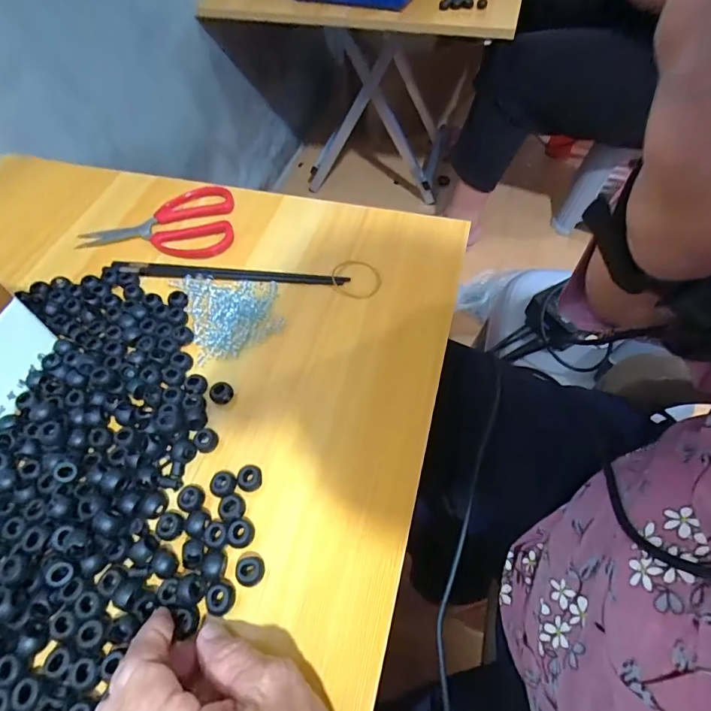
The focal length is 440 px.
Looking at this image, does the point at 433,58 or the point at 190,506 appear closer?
the point at 190,506

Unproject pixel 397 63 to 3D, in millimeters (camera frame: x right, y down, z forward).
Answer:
(112, -768, 1159)

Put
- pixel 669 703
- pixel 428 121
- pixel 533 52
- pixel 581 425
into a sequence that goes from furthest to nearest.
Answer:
pixel 428 121 → pixel 533 52 → pixel 581 425 → pixel 669 703

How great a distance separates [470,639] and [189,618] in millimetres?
523

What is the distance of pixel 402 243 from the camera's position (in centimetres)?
45.1

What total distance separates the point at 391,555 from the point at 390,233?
0.306m

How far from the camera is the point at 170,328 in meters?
0.383

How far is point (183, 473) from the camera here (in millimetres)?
317

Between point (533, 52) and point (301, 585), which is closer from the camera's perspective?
point (301, 585)

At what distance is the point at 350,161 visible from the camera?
1384mm

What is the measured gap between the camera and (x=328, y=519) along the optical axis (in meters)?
0.301

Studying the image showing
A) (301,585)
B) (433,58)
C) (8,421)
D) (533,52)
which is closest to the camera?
(301,585)

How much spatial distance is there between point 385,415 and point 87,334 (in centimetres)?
26.8

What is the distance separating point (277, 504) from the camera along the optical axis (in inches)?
12.08

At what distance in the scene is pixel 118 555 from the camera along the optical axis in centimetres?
28.3

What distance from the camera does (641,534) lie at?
24.4 cm

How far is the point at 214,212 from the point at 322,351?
22.4cm

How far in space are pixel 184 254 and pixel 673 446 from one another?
448 millimetres

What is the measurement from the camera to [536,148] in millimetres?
1384

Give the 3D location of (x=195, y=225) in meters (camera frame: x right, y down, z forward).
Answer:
(-0.173, -0.141, 0.476)

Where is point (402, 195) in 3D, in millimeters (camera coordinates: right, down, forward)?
(164, -562, 1543)

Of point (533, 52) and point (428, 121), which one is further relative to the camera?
point (428, 121)

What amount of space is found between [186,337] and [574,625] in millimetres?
352
